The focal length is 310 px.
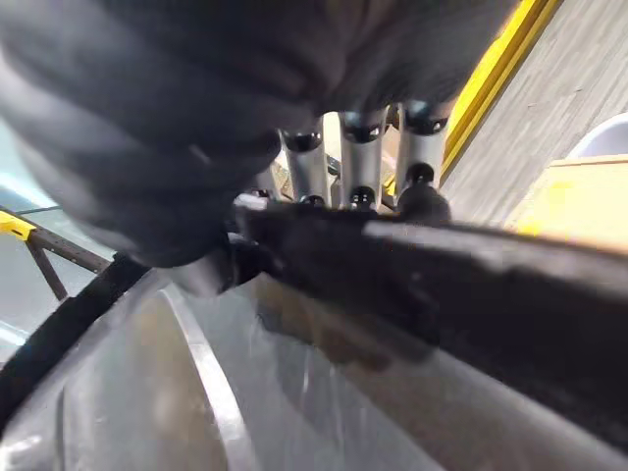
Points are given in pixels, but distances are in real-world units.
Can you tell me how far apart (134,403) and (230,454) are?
0.063 m

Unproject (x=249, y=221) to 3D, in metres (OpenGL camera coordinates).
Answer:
(-0.017, 0.010, -0.107)

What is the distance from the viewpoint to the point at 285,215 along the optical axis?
9.5 centimetres

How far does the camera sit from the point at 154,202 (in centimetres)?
6.4

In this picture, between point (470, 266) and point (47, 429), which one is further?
point (47, 429)

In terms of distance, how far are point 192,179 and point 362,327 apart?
63 mm

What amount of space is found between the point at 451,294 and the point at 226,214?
2.32 inches

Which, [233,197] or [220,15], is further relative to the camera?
[233,197]

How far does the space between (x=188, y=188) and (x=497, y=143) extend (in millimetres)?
1498

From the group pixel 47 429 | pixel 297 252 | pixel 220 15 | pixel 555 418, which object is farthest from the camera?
pixel 47 429

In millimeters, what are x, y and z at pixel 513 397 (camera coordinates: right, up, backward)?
(49, -34, -71)

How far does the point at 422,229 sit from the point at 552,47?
5.905 ft

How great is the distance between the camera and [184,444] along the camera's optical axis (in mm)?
110

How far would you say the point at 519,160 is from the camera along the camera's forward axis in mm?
1097

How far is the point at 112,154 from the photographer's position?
5.3 centimetres

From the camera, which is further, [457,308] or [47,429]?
[47,429]

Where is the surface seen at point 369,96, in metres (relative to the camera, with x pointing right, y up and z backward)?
(0.020, 0.043, -0.088)

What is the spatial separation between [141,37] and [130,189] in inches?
1.08

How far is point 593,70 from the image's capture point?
3.384 ft

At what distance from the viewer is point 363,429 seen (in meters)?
0.086

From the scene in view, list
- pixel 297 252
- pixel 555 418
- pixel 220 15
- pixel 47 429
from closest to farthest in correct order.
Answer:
1. pixel 220 15
2. pixel 555 418
3. pixel 297 252
4. pixel 47 429

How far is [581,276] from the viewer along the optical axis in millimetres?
51

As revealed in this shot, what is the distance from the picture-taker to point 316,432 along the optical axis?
0.092m
